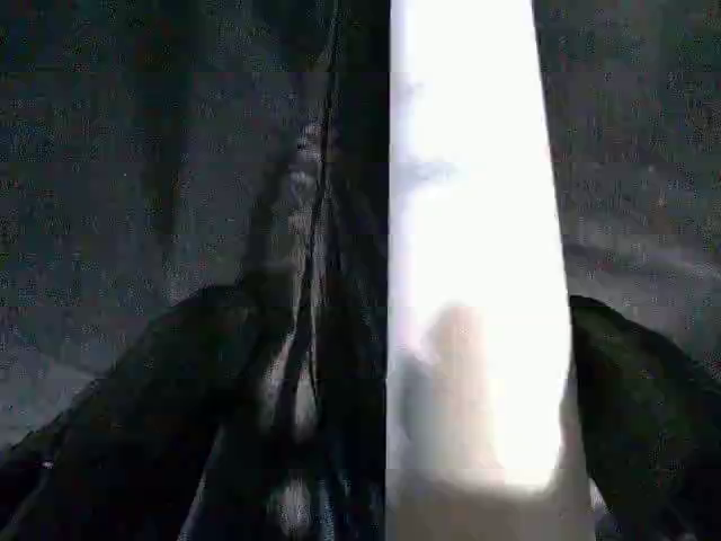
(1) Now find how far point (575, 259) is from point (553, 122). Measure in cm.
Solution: 4.5 centimeters
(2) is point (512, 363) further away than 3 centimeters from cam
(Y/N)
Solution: Y
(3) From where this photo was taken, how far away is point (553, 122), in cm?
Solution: 14.1 centimeters
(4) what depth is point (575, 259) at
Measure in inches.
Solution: 5.3 inches
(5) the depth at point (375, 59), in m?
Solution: 0.141 meters
